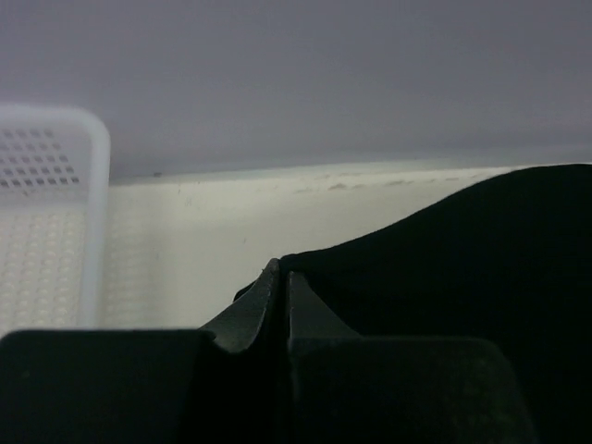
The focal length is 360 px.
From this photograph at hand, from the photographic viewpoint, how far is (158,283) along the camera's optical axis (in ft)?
1.146

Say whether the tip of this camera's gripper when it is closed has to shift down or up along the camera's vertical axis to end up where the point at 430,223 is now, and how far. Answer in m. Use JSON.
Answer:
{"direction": "up", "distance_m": 0.025}

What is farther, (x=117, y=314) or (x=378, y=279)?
(x=117, y=314)

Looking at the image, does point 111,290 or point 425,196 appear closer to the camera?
point 111,290

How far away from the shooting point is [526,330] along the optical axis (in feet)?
0.754

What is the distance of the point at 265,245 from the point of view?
378 millimetres

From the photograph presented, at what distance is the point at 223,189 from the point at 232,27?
0.579 ft

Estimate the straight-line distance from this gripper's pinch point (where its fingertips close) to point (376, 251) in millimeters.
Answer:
83

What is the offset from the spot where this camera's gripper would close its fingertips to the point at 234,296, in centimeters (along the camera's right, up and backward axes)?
(-5.7, -4.5, -20.2)

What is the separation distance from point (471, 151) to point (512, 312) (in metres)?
0.293

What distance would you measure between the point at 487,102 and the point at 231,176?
292mm

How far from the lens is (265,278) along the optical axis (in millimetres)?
126

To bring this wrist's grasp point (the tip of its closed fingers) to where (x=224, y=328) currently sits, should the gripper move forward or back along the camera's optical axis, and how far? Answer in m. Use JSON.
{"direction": "back", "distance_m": 0.066}

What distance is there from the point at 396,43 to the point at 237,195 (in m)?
0.216

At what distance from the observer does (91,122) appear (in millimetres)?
293

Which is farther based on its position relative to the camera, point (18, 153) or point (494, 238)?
point (18, 153)

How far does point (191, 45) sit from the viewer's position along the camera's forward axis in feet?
0.891

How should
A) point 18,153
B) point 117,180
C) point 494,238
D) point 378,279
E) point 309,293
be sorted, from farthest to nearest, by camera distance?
point 117,180 → point 18,153 → point 494,238 → point 378,279 → point 309,293

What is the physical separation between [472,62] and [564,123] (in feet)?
0.673

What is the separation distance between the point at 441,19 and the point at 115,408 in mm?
331

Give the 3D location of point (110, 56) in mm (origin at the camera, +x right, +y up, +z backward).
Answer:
(-145, 127, -270)

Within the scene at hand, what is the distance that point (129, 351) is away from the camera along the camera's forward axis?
0.109ft

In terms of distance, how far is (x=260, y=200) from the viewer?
0.399 metres

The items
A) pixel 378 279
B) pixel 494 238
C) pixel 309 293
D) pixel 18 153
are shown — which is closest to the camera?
pixel 309 293

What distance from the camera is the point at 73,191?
14.09 inches

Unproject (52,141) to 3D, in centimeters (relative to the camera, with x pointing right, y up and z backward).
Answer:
(-21.6, 7.2, -30.9)

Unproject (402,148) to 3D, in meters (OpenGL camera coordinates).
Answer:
(0.123, 0.094, -0.441)
